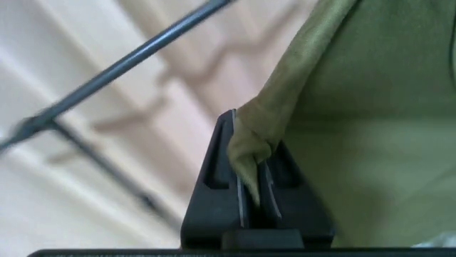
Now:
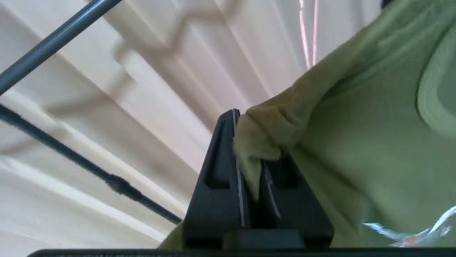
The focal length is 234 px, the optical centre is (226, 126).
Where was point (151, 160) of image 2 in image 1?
[176, 177]
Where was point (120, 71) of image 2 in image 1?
[157, 93]
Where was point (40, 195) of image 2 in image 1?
[72, 202]
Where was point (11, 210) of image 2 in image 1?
[46, 215]
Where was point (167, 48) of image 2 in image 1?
[204, 75]
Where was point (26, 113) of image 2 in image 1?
[74, 127]
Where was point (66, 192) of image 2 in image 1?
[96, 202]
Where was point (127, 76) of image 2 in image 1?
[164, 98]
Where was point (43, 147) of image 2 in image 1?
[82, 159]
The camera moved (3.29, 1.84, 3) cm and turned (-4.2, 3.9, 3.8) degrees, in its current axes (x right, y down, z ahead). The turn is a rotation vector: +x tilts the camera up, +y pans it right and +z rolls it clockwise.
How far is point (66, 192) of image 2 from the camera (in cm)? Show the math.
Match in image 1: (96, 202)
Lens distortion: small
With the camera's turn undone = (96, 202) rotated by (4.2, -3.9, -3.8) degrees = (83, 195)
Parallax in x = 83 − 66 = 17 px
Pixels from centre = 83 − 226 = -143 px
Depth = (focal length × move right − pixels from centre × move ahead) ÷ parallax = (234 × 3.29 − (-143) × 3) ÷ 17 = (769.86 − (-429)) ÷ 17 = 1198.86 ÷ 17 = 70.5 cm
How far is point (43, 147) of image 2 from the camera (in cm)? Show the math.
Match in image 1: (82, 159)
Lens distortion: small
With the camera's turn undone = (82, 159) rotated by (4.2, -3.9, -3.8) degrees = (63, 153)
Parallax in x = 63 − 43 = 20 px
Pixels from centre = 63 − 226 = -163 px
Depth = (focal length × move right − pixels from centre × move ahead) ÷ parallax = (234 × 3.29 − (-163) × 3) ÷ 20 = (769.86 − (-489)) ÷ 20 = 1258.86 ÷ 20 = 62.9 cm
